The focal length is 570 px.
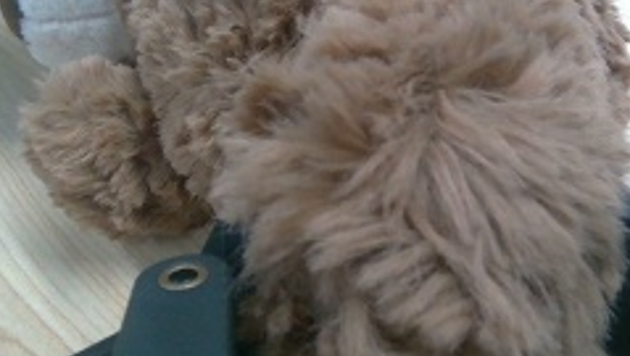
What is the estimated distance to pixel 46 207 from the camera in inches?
8.79

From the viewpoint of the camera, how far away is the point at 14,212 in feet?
0.73

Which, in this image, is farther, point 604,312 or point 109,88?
point 109,88

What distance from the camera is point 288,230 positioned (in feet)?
0.23

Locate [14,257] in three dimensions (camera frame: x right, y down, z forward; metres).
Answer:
(-0.101, 0.026, 0.204)

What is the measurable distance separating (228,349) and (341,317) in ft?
0.04

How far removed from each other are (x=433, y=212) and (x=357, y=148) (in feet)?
0.04

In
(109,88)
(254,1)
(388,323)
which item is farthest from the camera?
(109,88)

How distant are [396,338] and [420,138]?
2.4cm

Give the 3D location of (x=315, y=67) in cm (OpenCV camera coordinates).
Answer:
(0.0, -1.5, 7.8)

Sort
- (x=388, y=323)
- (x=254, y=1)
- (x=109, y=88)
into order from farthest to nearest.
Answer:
(x=109, y=88)
(x=254, y=1)
(x=388, y=323)

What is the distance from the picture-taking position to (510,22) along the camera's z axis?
79 millimetres

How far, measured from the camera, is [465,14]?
0.08 m

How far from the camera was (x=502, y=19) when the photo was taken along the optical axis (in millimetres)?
78

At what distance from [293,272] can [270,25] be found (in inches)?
2.45

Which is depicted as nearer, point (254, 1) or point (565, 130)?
point (565, 130)

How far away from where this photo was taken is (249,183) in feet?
0.25

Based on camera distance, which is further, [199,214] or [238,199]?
[199,214]

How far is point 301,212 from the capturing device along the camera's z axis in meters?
0.07

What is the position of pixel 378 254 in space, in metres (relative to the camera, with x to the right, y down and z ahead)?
(0.008, 0.009, 0.068)

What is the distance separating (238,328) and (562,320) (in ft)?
0.14

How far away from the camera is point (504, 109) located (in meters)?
0.07

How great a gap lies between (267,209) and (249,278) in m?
0.01
